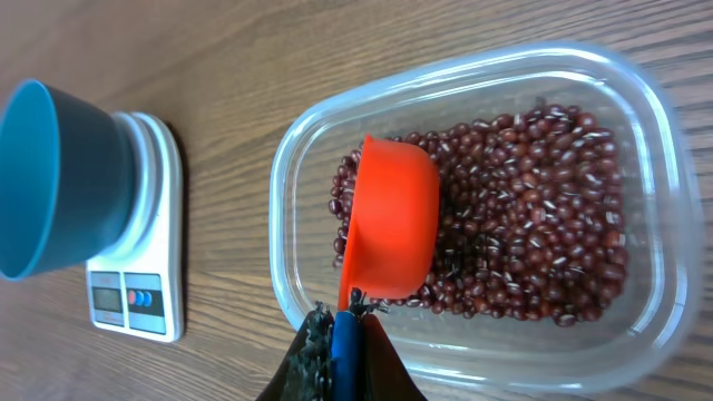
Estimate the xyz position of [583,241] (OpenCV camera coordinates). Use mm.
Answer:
(93, 17, 145)

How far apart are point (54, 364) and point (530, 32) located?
2.111ft

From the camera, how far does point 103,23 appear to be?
0.481 m

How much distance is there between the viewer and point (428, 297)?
0.179 meters

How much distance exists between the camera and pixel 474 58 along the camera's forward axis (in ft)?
0.429

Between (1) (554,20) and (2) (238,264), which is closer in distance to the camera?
(1) (554,20)

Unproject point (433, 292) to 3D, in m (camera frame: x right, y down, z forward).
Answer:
(0.040, 0.046, 0.179)

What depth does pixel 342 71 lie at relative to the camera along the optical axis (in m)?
0.257

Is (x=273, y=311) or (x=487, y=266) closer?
(x=487, y=266)

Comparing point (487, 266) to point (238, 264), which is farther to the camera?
point (238, 264)

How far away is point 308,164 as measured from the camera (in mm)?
186

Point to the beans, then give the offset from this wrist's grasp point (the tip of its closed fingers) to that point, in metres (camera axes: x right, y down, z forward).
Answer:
(535,223), offset (0.078, -0.024, 0.059)

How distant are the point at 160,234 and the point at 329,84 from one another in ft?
0.666

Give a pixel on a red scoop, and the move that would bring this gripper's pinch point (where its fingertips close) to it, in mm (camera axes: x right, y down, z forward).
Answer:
(389, 217), offset (13, -28, 33)

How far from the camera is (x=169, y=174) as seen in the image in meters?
0.327

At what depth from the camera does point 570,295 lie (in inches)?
5.75

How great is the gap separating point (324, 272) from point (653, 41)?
217 mm

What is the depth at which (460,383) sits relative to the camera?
0.641 feet

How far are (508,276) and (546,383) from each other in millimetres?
62

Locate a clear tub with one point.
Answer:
[658, 167]
